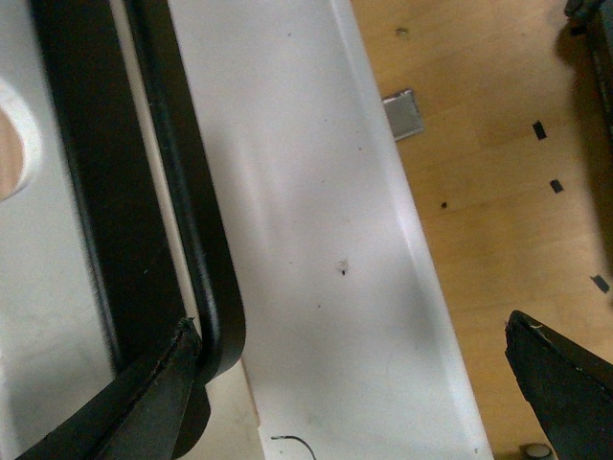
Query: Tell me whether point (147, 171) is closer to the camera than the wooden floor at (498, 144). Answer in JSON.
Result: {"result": true}
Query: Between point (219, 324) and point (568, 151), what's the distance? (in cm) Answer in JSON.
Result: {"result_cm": 93.0}
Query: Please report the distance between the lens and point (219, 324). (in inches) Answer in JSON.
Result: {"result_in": 4.0}
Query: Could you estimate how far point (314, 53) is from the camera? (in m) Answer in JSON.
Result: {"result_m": 0.253}
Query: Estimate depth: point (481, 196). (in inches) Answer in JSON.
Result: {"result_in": 33.9}
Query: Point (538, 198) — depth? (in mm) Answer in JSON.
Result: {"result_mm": 826}
